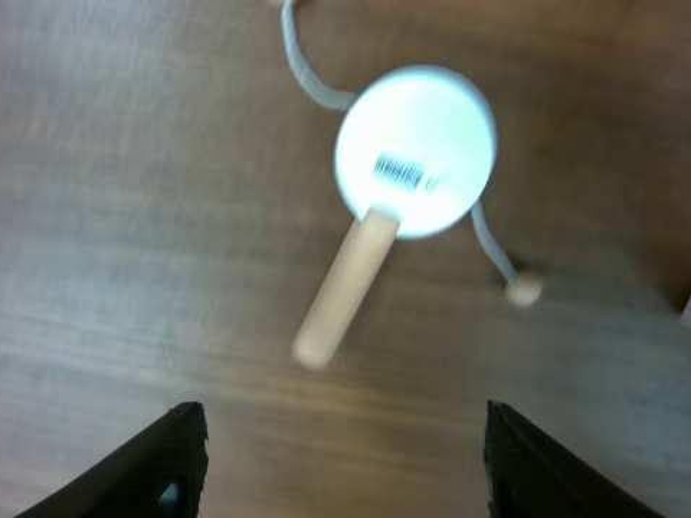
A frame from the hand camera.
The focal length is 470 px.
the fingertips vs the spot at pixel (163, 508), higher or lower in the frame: higher
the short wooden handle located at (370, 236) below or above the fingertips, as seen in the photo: above
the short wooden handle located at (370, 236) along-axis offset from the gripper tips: 7 centimetres
